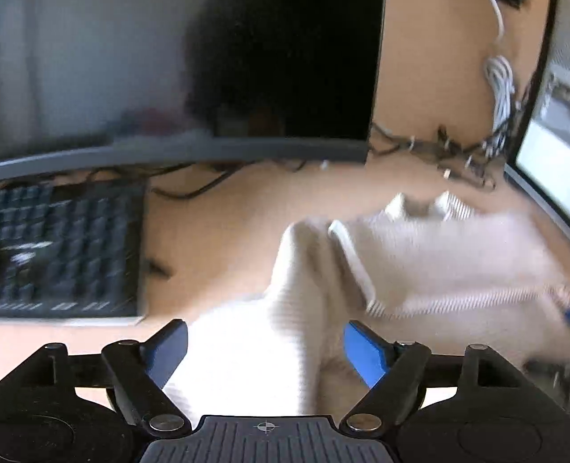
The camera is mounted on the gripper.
The wooden worktop seen at column 210, row 236 and the dark curved monitor seen at column 107, row 61: which of them is farther from the lens?
Answer: wooden worktop
Let me know the depth of the spot at column 125, row 296. Use cm. Round it. Just the number.
Answer: 22
How much farther from the camera is the striped garment seen at column 420, row 263 than the black keyboard seen at column 23, row 254? Use cm. Round it. Just the number.
Answer: 6
How far is the spot at column 63, row 10 from me, looking through this camera? Use cm. Round it. Just the number.
Answer: 16
